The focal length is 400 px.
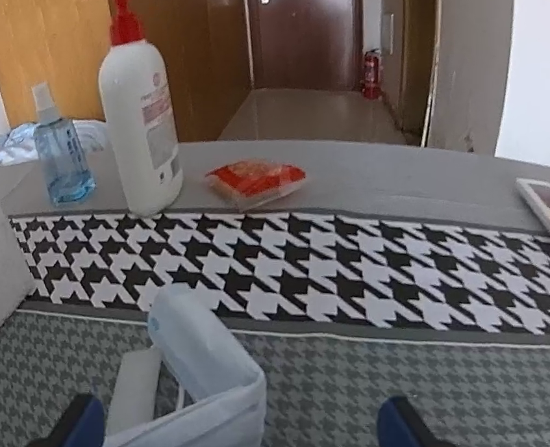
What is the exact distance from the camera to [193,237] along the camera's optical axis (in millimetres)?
301

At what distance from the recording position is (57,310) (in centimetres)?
23.7

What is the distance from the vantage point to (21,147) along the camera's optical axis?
1.25 metres

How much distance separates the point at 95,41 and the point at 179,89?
0.68 meters

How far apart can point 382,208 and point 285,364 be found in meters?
0.18

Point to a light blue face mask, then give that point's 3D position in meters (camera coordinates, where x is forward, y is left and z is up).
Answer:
(204, 380), at (0.163, 0.030, -0.068)

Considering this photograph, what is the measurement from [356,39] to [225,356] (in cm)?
374.2

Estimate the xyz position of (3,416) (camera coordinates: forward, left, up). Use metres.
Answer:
(0.164, 0.151, -0.101)

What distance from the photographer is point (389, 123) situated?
2.85 m

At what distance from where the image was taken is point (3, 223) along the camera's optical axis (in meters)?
0.22

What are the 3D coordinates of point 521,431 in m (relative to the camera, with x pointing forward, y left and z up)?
(0.154, -0.129, -0.097)

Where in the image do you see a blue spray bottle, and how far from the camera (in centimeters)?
(62, 156), 34.4 centimeters

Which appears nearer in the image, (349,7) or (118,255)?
(118,255)

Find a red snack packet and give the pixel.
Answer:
[256, 178]

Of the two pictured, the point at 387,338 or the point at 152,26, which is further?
the point at 152,26

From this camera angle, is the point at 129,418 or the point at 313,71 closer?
the point at 129,418

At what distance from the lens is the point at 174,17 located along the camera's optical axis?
1.72m

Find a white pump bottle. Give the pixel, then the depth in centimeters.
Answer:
[143, 136], 29.7 centimeters

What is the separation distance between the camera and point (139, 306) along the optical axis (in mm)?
239

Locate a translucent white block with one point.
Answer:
(133,390)

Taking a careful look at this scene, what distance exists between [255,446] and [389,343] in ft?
0.33

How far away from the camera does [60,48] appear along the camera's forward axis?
1216 mm
